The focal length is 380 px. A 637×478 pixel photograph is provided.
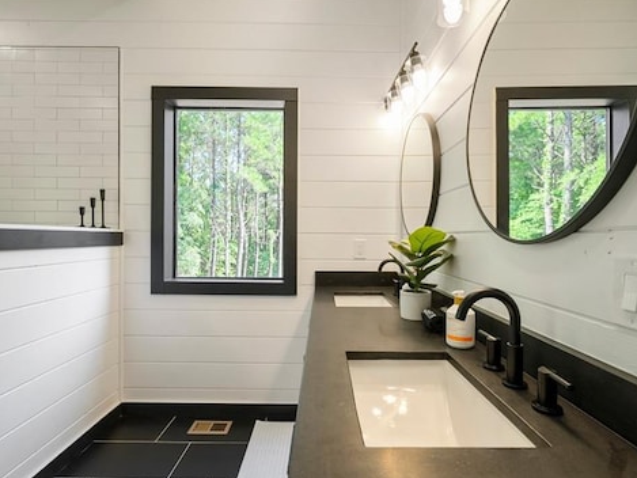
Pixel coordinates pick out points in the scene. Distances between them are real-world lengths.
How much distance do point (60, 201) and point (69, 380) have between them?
119 cm

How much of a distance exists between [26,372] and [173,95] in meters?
1.78

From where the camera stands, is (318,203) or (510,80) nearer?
(510,80)

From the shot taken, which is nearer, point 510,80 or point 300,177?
point 510,80

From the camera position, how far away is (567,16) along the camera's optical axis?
2.65ft

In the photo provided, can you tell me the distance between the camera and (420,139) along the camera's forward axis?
1965mm

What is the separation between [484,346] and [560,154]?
0.59 m

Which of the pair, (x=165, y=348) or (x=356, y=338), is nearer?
(x=356, y=338)

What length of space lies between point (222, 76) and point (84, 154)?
104 cm

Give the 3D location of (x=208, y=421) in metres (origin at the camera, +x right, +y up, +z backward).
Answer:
(-0.70, -1.17, -2.42)

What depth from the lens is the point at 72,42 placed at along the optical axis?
99.0 inches

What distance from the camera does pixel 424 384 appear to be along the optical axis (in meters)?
1.04

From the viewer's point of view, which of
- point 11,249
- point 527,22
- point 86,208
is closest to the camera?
point 527,22

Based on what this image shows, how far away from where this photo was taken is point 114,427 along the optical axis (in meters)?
2.35

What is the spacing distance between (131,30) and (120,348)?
2108 mm

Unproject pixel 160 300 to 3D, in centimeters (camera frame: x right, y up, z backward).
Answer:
(-104, -41, -251)

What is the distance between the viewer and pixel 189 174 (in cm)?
267

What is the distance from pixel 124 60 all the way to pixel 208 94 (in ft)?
1.98

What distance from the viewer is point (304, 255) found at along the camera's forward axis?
2541mm

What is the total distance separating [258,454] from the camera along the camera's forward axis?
2.05m

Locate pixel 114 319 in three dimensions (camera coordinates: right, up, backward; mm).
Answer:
(-1320, -524, -2461)

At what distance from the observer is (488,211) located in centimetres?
119

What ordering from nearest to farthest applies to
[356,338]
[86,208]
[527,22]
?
[527,22] → [356,338] → [86,208]
